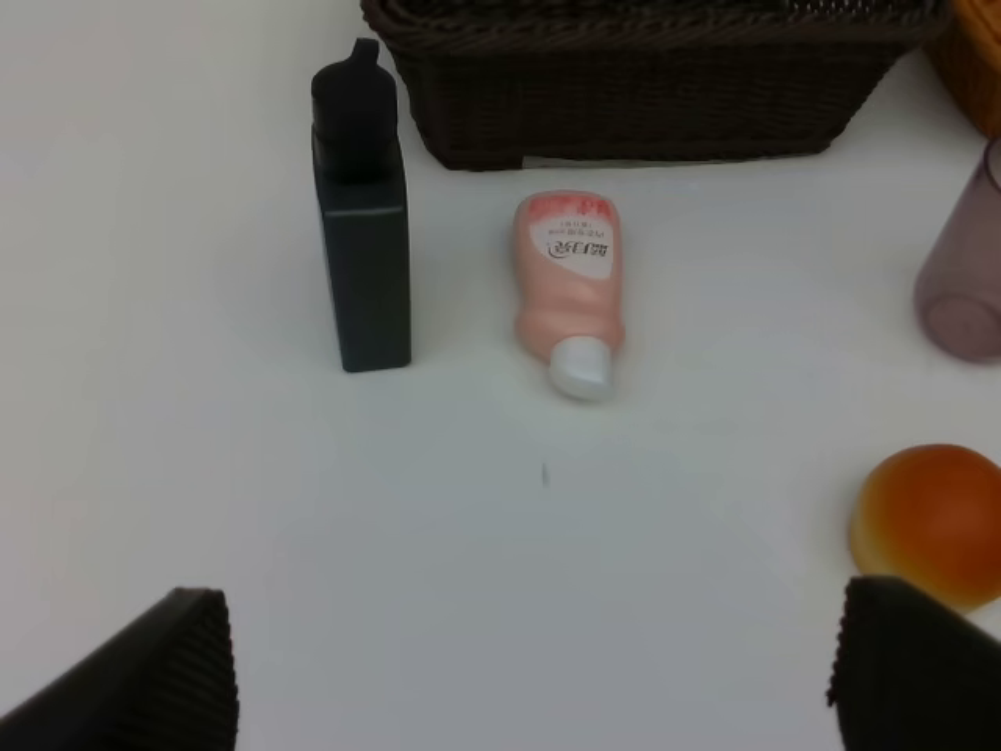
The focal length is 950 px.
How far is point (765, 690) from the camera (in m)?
0.373
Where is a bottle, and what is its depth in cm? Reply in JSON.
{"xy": [363, 249], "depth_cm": 38.0}
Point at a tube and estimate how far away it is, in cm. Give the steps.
Pixel: (568, 288)
Endpoints: (520, 296), (621, 294)
Apparent span = √((621 - 520)² + (296 - 294)²) = 101 px
True span ≈ 4.8 cm
Depth = focal length × true span / apparent span = 950 × 4.8 / 101 = 45.1 cm
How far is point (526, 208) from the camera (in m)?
0.482
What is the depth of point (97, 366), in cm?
43.9
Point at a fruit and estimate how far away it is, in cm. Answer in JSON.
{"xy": [931, 501], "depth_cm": 36.6}
